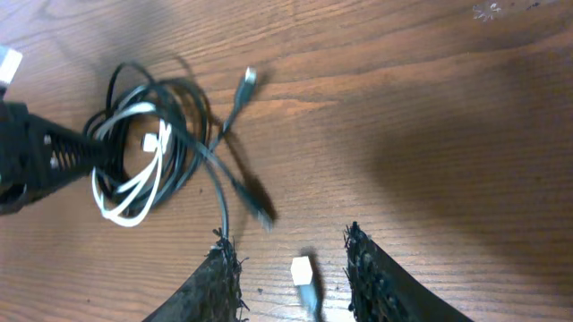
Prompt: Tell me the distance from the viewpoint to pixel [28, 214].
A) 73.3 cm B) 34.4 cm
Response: B

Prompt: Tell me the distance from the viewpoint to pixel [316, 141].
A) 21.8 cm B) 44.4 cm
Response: A

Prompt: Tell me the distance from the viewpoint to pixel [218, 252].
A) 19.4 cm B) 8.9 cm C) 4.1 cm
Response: B

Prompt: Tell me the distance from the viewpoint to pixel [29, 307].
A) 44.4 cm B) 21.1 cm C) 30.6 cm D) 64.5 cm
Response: C

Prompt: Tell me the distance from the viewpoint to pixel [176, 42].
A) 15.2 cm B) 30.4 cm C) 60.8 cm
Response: B

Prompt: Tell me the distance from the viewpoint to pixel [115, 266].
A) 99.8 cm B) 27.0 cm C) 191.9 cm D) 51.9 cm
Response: B

